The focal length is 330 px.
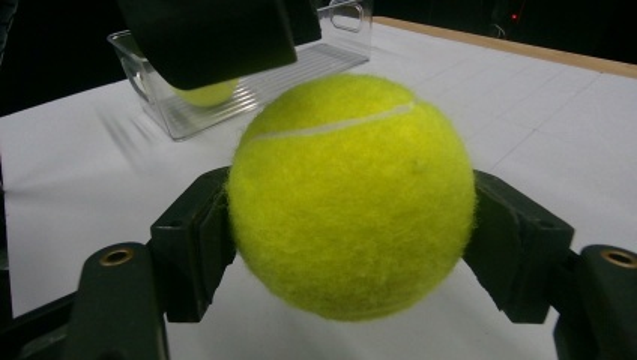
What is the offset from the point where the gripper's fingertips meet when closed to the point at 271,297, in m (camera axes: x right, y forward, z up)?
(-0.032, 0.049, -0.050)

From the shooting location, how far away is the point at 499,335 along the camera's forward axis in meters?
0.141

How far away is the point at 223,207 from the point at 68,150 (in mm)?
277

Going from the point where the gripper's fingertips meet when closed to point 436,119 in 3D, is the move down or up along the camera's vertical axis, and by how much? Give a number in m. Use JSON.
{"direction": "up", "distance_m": 0.020}

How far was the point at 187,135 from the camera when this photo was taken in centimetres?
28.3

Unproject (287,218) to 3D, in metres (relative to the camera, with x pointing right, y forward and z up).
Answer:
(-0.005, 0.055, -0.006)

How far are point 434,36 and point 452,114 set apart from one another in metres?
0.214

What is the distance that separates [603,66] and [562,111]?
0.536 feet

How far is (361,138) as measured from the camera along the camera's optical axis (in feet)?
0.179

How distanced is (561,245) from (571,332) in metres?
0.016

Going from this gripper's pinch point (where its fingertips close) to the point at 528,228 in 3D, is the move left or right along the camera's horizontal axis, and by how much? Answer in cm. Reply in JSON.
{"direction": "right", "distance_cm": 3.4}

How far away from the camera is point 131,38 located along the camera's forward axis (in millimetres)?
296

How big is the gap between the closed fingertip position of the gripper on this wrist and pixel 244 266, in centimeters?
8.9

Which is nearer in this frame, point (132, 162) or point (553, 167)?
point (553, 167)

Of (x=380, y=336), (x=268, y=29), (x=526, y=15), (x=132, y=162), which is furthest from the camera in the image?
(x=526, y=15)

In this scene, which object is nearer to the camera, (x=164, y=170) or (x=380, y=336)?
(x=380, y=336)

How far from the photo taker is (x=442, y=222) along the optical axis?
57 mm

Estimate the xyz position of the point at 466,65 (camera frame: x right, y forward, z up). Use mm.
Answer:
(166, 360, 129)

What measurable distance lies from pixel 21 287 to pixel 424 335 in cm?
20.9

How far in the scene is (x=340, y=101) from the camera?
0.060 m

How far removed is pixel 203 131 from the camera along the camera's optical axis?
288mm

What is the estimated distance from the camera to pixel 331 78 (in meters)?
0.067

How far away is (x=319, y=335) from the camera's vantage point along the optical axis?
0.146m

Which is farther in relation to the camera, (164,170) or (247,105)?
(247,105)

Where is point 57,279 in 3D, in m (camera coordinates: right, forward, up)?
(-0.142, 0.177, -0.054)

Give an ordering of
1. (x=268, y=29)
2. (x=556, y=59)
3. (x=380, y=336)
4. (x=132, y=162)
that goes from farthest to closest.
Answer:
(x=556, y=59)
(x=132, y=162)
(x=380, y=336)
(x=268, y=29)

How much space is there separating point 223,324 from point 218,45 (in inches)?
5.49
